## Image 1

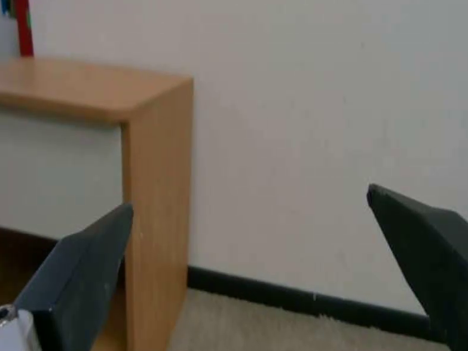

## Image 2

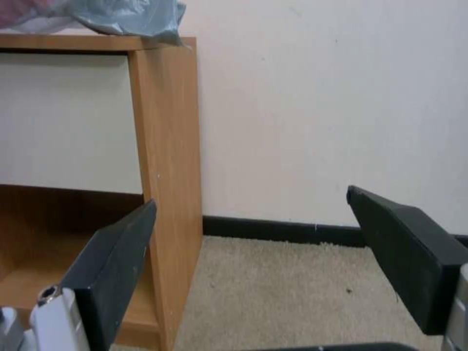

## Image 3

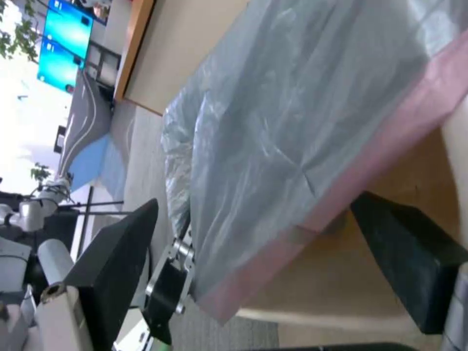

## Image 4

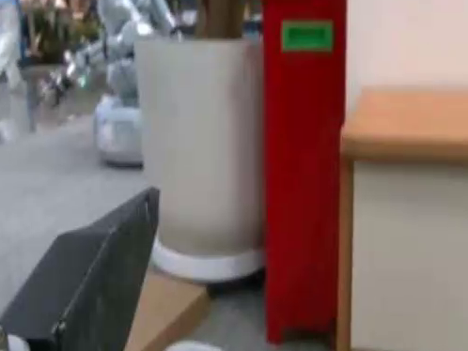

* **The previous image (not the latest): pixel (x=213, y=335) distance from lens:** 80.9 centimetres.
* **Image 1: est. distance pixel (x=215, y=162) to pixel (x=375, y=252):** 45.8 centimetres.
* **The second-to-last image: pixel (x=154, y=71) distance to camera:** 44.9 centimetres.
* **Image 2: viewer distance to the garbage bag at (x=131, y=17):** 33.0 centimetres.
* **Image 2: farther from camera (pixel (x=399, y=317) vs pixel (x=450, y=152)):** Pixel (x=450, y=152).
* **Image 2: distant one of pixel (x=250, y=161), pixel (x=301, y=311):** Pixel (x=250, y=161).
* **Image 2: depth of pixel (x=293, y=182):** 72.7 centimetres.
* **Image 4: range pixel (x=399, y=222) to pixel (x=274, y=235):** 55.1 centimetres.
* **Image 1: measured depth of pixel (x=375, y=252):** 77.0 centimetres.
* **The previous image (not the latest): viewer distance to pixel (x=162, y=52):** 42.1 centimetres.
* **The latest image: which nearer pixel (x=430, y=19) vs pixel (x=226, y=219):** Pixel (x=430, y=19).
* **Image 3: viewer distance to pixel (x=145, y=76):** 45.4 centimetres.
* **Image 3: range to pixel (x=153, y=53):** 42.0 centimetres.
